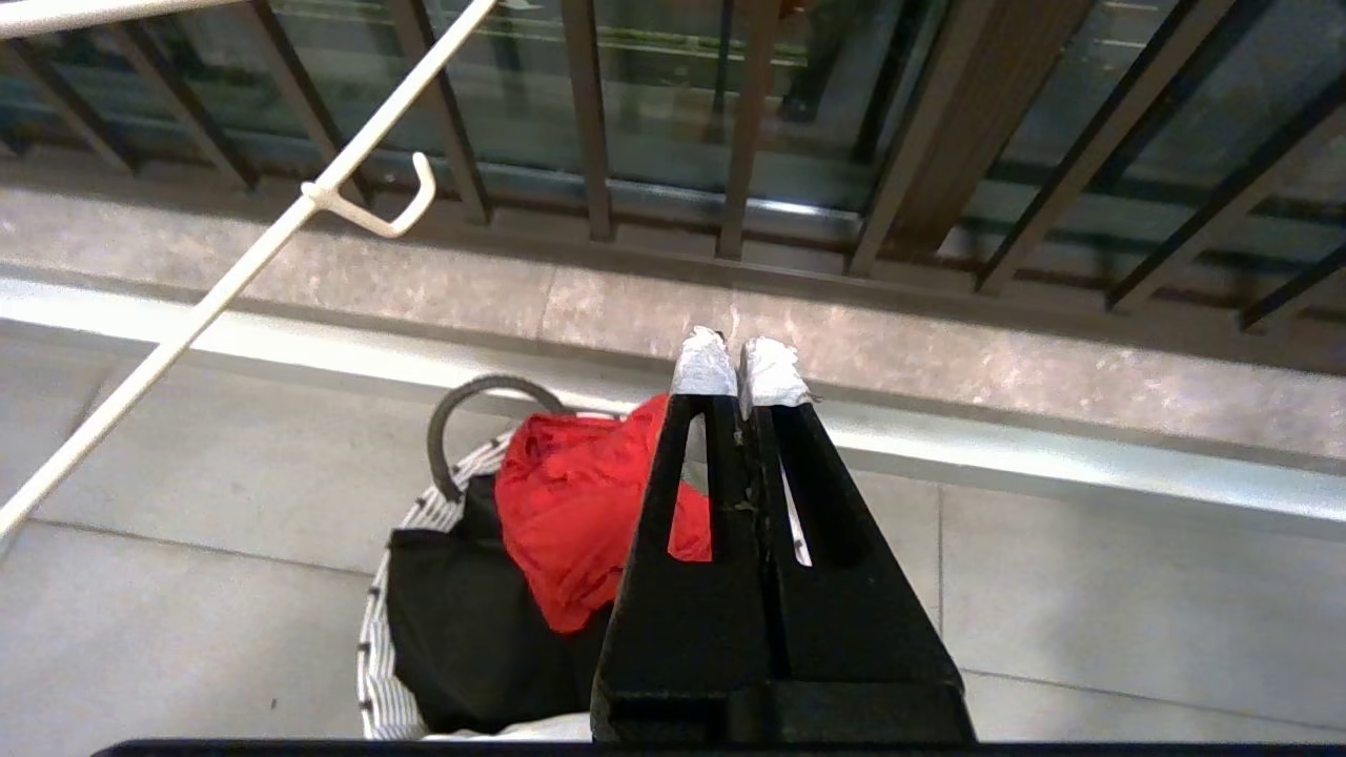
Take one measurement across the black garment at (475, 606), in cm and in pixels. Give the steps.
Actual span: about 17.8 cm
Endpoints: (424, 530), (549, 715)
Span in pixels = sqrt((549 - 424)^2 + (715 - 530)^2) = 223 px
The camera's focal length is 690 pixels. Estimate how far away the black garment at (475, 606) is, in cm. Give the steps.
Distance from the camera = focal length * actual span / span in pixels = 690 * 17.8 / 223 = 55.1 cm
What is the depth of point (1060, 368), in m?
0.69
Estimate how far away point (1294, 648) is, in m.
0.84
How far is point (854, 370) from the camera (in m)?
0.69
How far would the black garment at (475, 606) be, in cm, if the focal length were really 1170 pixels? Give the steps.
Distance from the camera = focal length * actual span / span in pixels = 1170 * 17.8 / 223 = 93.4 cm
